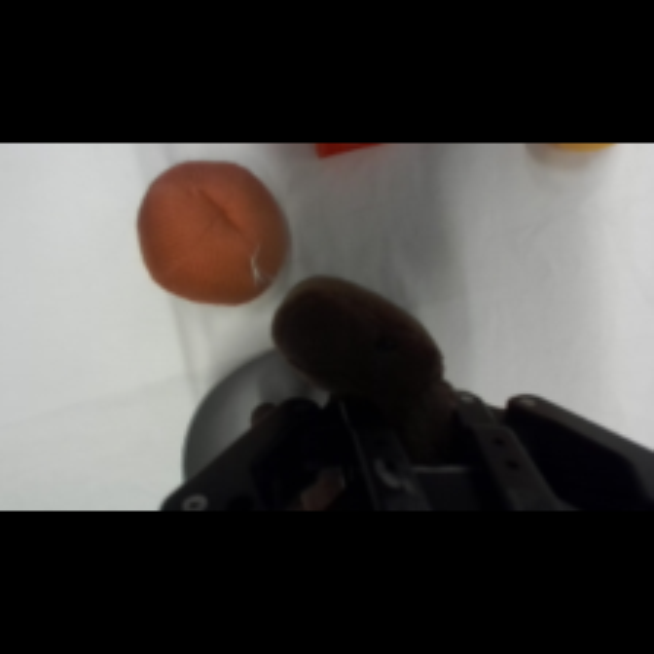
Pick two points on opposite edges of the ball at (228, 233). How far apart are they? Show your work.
Actual size ≈ 8.6 cm
Opposite edges: (138, 233), (287, 233)
Apparent size = 287 − 138 = 149 px
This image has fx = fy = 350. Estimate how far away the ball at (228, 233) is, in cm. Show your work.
Depth = focal length × actual size / apparent size = 350 × 8.6 / 149 = 20.2 cm
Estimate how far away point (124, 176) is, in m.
0.258
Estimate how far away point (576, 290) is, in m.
0.259
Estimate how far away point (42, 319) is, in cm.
28.1
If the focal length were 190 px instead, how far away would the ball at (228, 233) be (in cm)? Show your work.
Depth = focal length × actual size / apparent size = 190 × 8.6 / 149 = 11.0 cm
